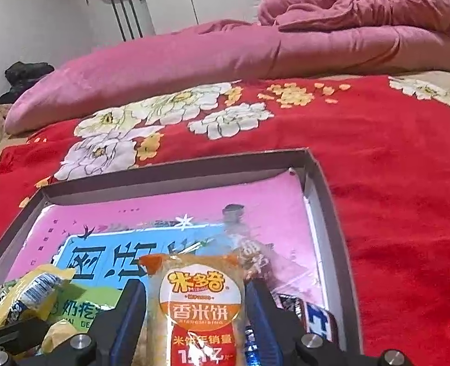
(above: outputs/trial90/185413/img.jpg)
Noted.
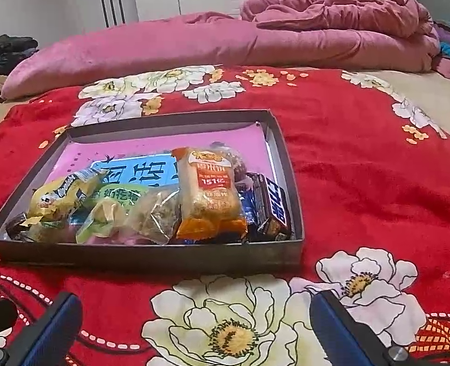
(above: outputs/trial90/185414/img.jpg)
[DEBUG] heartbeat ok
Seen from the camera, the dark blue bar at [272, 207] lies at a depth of 22.2 cm.
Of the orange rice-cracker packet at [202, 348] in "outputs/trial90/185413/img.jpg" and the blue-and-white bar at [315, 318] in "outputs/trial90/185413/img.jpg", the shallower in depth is the orange rice-cracker packet.
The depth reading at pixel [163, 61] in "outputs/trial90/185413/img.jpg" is 57.4 cm.
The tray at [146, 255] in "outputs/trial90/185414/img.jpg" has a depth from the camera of 20.4 cm.
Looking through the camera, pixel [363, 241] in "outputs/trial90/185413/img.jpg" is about 18.2 cm away.
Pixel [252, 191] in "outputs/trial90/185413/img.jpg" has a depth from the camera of 25.2 cm.
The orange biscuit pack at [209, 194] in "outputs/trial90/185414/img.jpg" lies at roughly 19.9 cm from the camera.
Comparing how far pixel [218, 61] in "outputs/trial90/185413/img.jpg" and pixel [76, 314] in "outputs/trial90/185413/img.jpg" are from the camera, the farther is pixel [218, 61] in "outputs/trial90/185413/img.jpg".
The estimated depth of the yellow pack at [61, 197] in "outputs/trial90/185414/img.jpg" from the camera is 21.7 cm.
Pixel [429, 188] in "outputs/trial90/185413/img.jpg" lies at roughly 20.1 cm from the camera.
